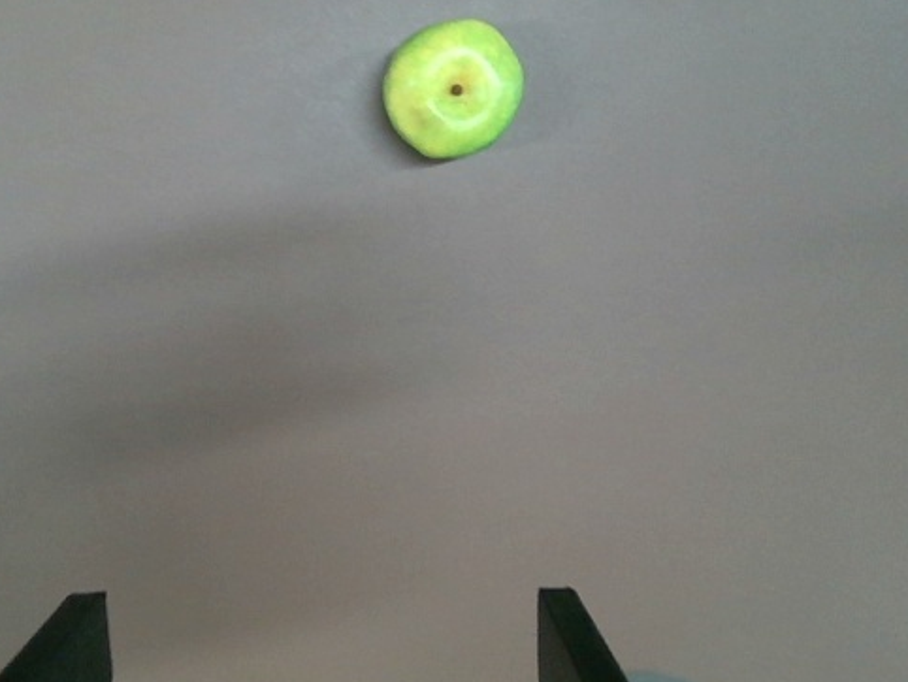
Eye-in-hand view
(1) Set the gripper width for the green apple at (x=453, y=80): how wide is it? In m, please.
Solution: 0.08
